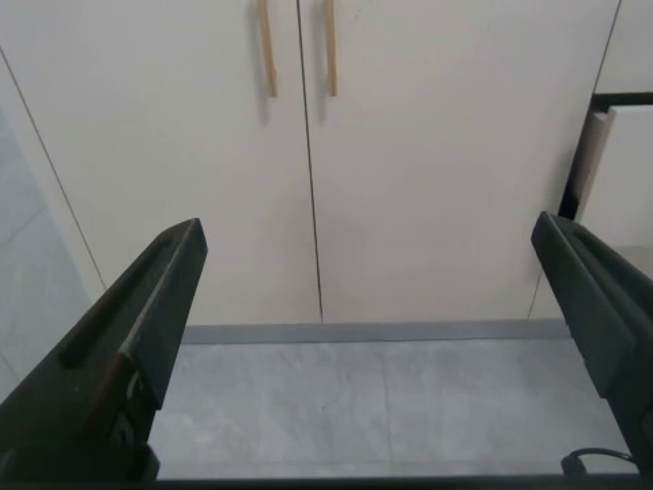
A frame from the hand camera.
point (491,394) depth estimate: 89cm.
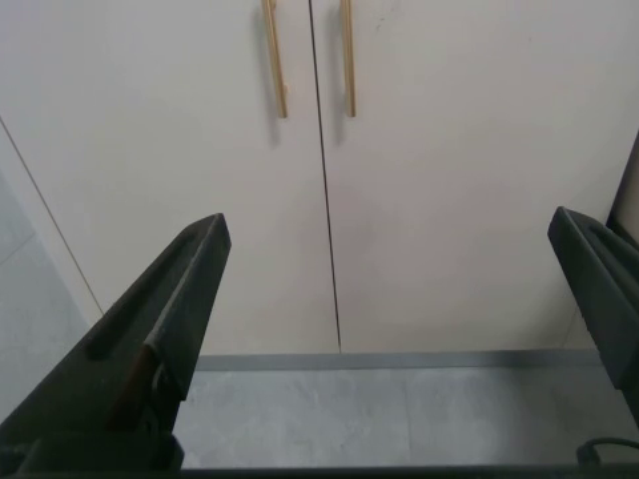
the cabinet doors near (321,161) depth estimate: 59cm.
